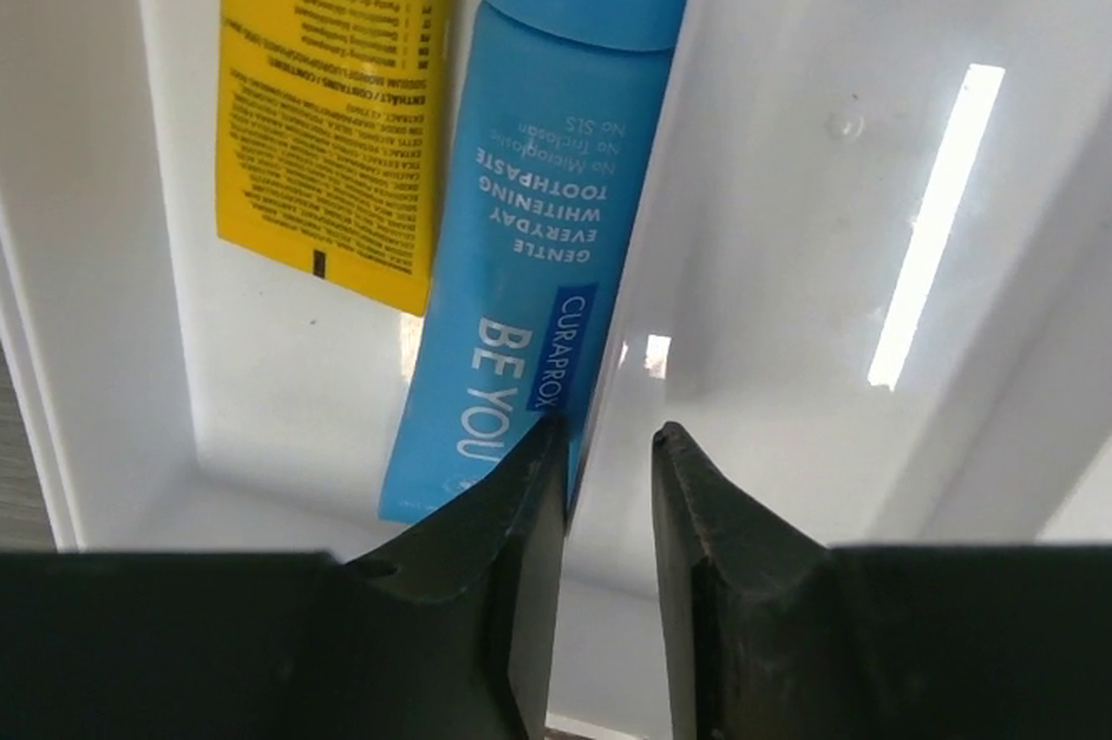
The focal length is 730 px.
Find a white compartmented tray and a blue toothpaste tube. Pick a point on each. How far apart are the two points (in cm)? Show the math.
White compartmented tray: pixel (1092, 272), depth ≈ 13.0 cm
Blue toothpaste tube: pixel (531, 221), depth ≈ 11.6 cm
Offset across the image ≈ 10.0 cm
Depth offset = 13.0 − 11.6 = 1.4 cm
Distance = √(offset across the image² + depth offset²) = √(10.0² + 1.4²) = 10.1 cm
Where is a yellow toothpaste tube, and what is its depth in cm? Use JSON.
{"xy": [332, 102], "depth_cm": 12.0}
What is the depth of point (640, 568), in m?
0.187
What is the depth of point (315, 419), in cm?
17.9
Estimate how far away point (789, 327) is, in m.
0.146
